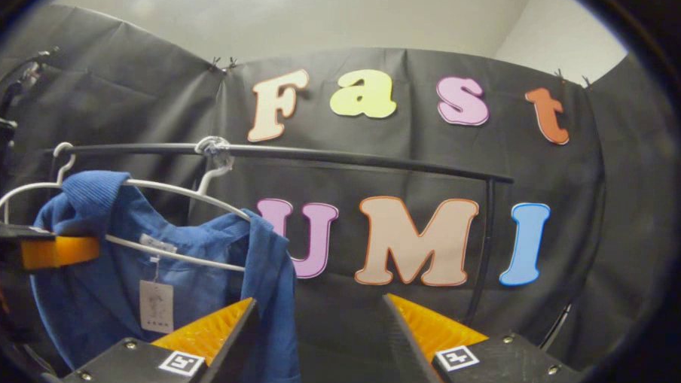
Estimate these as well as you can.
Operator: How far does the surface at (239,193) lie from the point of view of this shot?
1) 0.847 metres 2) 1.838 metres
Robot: 1
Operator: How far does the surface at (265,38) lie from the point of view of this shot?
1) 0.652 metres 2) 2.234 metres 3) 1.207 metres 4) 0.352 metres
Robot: 3
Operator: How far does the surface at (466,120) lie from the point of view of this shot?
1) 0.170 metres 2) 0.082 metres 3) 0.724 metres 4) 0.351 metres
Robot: 3
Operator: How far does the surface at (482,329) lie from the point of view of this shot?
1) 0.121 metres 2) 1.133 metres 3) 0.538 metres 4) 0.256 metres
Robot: 3
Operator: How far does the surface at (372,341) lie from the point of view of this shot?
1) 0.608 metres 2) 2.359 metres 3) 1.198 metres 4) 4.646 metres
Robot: 1
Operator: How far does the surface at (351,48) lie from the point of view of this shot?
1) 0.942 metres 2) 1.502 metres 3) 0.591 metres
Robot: 1
